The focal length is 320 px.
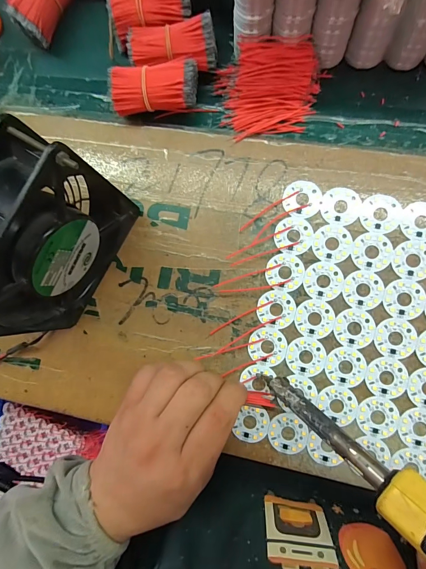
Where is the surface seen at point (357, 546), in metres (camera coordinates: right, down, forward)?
(0.094, 0.171, 0.209)

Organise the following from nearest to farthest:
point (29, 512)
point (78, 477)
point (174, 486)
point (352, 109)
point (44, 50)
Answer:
1. point (174, 486)
2. point (29, 512)
3. point (78, 477)
4. point (352, 109)
5. point (44, 50)

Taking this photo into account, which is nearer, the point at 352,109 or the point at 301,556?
the point at 301,556

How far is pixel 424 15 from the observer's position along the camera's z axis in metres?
0.220

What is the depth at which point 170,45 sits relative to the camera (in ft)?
0.842

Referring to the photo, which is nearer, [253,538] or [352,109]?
[253,538]

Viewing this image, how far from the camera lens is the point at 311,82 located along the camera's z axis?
0.259 meters

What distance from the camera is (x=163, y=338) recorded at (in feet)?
0.885

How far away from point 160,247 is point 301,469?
8.34 inches

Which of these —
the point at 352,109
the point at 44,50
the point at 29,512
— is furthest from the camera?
the point at 44,50

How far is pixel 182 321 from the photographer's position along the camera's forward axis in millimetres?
269

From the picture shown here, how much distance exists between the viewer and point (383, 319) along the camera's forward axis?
248 millimetres

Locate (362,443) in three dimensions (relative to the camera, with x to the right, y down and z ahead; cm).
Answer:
(11.4, 12.1, 24.5)

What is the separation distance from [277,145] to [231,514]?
286 millimetres

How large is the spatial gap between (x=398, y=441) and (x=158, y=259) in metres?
0.236

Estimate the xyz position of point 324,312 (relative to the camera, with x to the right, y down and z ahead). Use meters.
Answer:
(0.089, 0.022, 0.254)

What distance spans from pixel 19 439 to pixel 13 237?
727 mm

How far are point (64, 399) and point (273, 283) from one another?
0.204m

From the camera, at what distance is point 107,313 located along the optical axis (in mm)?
278

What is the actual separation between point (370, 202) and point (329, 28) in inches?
5.22

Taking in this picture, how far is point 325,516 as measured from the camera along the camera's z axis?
0.227 m

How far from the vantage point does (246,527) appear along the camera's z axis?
0.218 metres

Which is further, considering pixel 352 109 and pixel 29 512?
pixel 352 109
